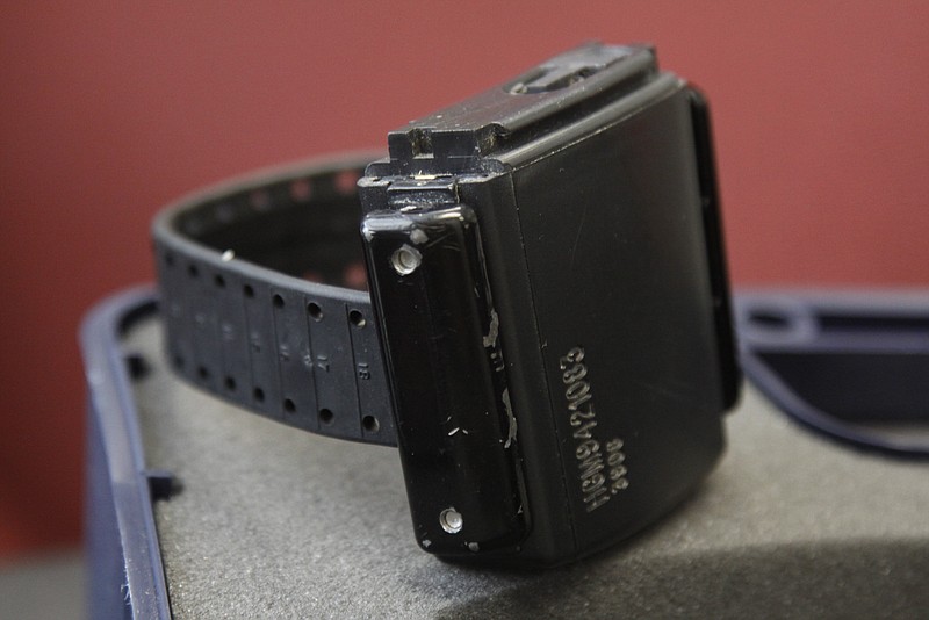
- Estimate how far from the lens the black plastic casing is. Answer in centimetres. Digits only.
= 30.6
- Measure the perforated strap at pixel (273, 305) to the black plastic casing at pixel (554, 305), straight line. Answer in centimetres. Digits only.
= 6.1
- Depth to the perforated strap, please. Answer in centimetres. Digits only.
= 33.8
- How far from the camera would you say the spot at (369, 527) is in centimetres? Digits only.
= 34.4
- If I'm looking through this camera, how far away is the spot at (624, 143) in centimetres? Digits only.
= 32.0
